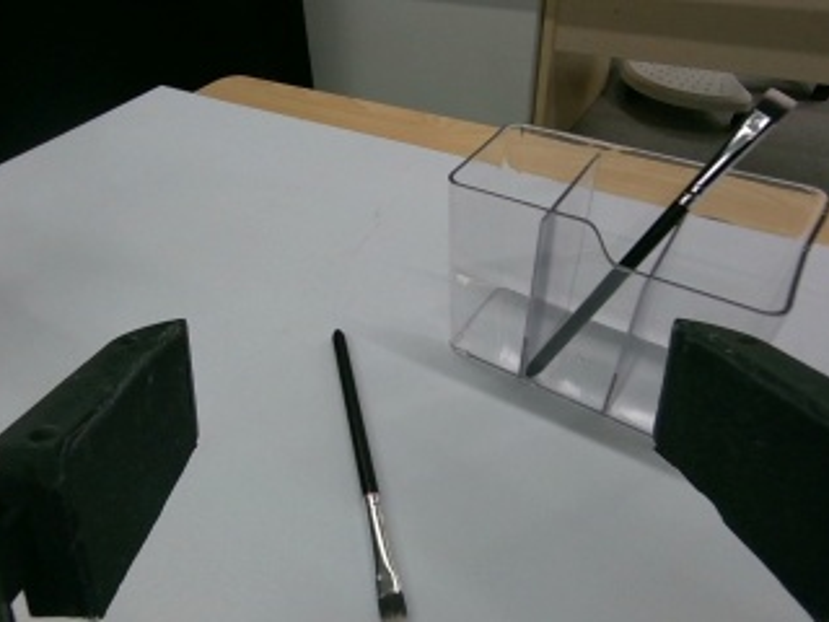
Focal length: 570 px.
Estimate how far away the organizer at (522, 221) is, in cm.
21.0
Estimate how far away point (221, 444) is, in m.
0.267
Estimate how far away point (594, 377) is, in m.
0.246
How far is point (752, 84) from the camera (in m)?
1.717
